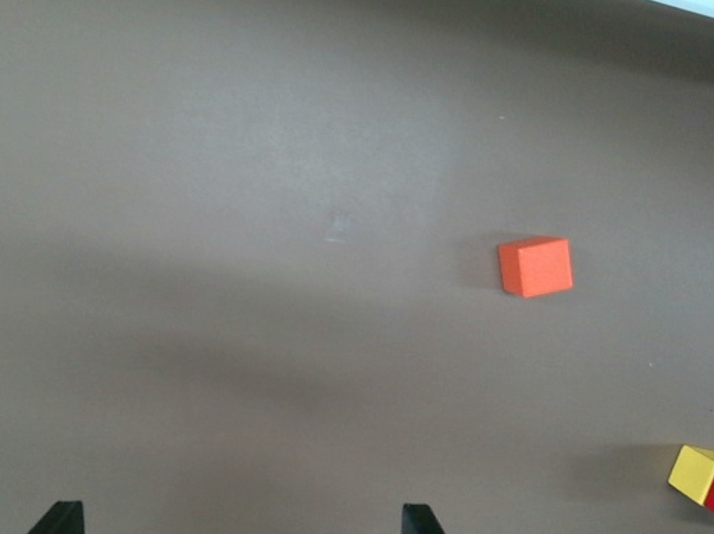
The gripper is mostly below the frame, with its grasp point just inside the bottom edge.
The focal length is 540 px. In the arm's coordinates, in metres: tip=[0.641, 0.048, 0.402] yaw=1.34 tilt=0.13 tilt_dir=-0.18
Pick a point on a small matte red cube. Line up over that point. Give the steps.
Small matte red cube: at (535, 264)
Spot straight below the gripper: (266, 287)
Error right in the picture: about 0.258 m
Error up in the picture: about 0.026 m
Picture right, in the arm's axes = (cos(yaw), sin(yaw)) = (cos(1.34), sin(1.34)) = (0.229, 0.973)
Picture up, in the arm's axes = (-sin(yaw), cos(yaw)) = (-0.973, 0.229)
Move = error right * picture right + error up * picture up = 0.258 * (0.229, 0.973) + 0.026 * (-0.973, 0.229) = (0.034, 0.257) m
New position = tip + move = (0.641, 0.048) + (0.034, 0.257) = (0.675, 0.305) m
Length of the move = sqrt(0.034^2 + 0.257^2) = 0.259 m
Already lined up (within 0.02 m)? 0.259 >= 0.02, so no
